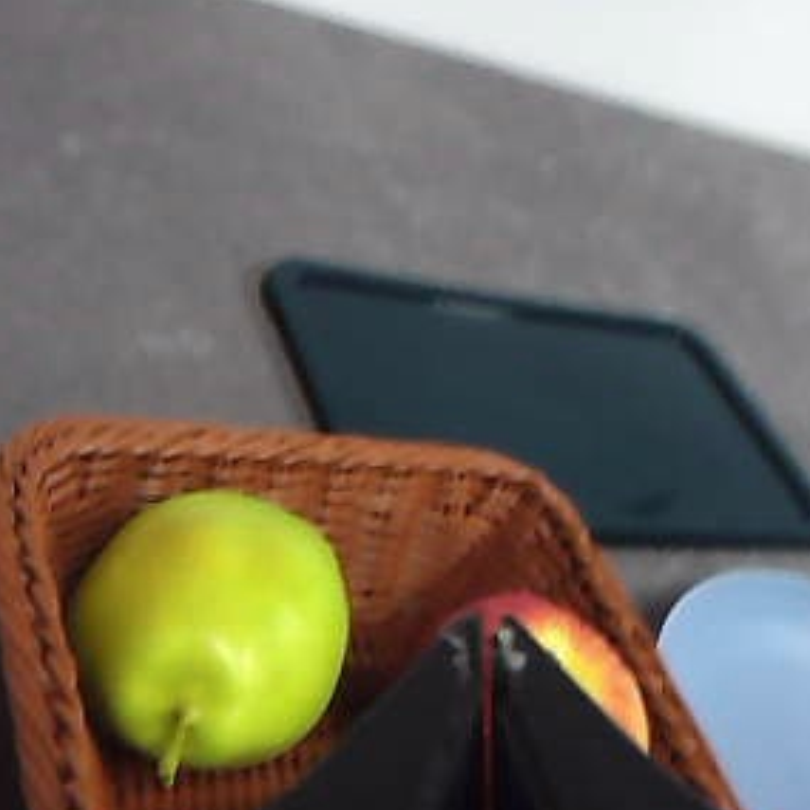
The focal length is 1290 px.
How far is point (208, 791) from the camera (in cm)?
35.1
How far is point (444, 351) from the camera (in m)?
0.60
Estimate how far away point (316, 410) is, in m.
0.52
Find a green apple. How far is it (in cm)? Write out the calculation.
Pixel: (211, 609)
Edges: (179, 495), (246, 762)
Size in the image = sqrt((246 - 179)**2 + (762 - 495)**2) = 275 px
Physical size ~ 7.1 cm
Distance from the camera = focal length * physical size / size in the image = 1290 * 7.1 / 275 = 33.3 cm
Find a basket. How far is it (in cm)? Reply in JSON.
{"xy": [439, 527], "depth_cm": 43.8}
